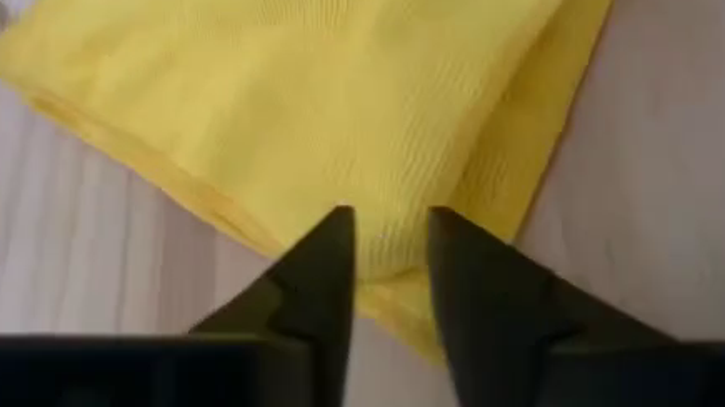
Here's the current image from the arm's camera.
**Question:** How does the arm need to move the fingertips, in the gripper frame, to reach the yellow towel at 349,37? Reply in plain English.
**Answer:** Estimate: 0.5 in left, 1.2 in up and 2.6 in forward.

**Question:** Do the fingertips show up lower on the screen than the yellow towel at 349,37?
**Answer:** Yes.

